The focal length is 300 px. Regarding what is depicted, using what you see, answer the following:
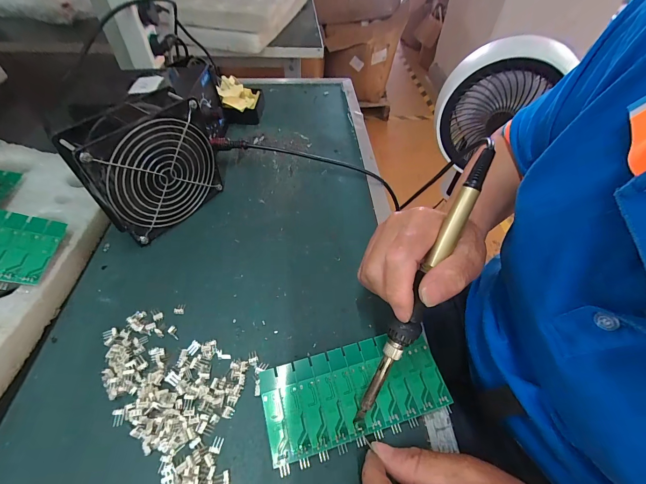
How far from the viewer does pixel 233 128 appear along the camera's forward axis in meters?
0.465

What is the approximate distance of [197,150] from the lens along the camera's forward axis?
31.6 cm

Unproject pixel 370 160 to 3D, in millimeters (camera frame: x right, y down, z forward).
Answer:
(68, -116, 423)

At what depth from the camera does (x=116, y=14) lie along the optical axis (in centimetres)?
42.3

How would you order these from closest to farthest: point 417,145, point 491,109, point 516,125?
point 516,125
point 491,109
point 417,145

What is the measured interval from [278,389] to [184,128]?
0.252 meters

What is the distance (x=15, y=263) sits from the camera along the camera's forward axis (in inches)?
9.58

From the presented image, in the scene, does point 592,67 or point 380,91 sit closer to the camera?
point 592,67

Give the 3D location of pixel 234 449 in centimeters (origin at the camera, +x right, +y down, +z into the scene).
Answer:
(-6.3, 14.8, 21.2)

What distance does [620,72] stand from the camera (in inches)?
7.95

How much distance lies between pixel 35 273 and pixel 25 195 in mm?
105

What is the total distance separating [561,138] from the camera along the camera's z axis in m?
0.237

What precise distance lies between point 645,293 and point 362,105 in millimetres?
1940

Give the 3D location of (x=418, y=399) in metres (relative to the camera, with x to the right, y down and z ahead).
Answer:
(0.074, 0.121, 0.230)

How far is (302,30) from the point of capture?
2.432ft

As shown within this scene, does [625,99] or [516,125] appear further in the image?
[516,125]

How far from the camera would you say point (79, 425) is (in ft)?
0.710

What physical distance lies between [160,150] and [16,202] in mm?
153

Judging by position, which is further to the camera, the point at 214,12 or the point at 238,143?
the point at 214,12

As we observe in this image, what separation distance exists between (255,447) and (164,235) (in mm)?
231

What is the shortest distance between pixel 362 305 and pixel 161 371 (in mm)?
180

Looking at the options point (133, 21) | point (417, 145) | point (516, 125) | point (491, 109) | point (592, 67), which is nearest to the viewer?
point (592, 67)

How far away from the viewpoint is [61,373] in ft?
0.777
